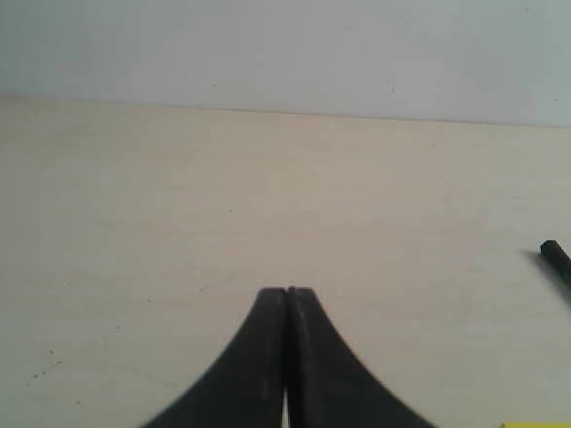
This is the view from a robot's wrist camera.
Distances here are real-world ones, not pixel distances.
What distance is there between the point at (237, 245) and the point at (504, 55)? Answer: 43.7 cm.
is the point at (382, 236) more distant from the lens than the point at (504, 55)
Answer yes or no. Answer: No.
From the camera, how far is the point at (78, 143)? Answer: 55.6 cm.
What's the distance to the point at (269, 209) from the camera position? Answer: 47.1 cm.
